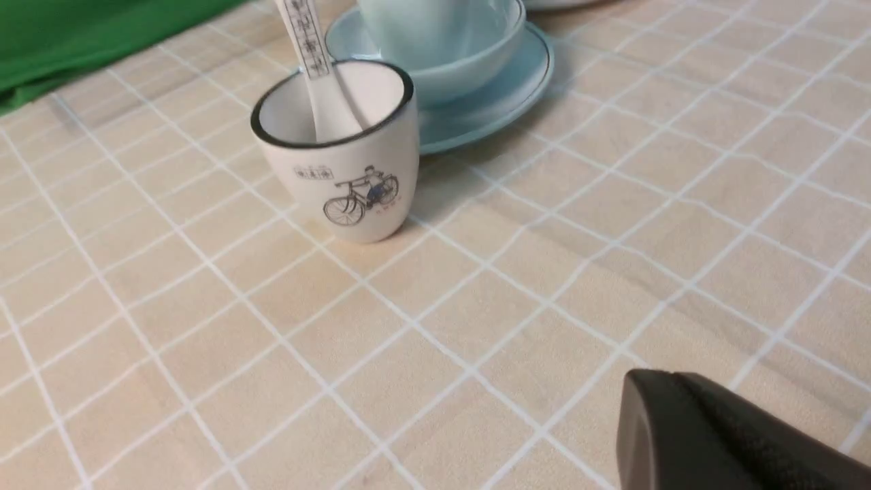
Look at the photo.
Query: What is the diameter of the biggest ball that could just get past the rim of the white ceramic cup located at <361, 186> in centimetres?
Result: 6.8
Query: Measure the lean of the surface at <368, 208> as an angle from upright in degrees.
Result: 14
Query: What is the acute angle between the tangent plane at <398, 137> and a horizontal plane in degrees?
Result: 85
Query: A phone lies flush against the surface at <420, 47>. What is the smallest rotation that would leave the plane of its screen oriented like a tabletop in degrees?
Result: 89
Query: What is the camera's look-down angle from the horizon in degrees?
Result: 43
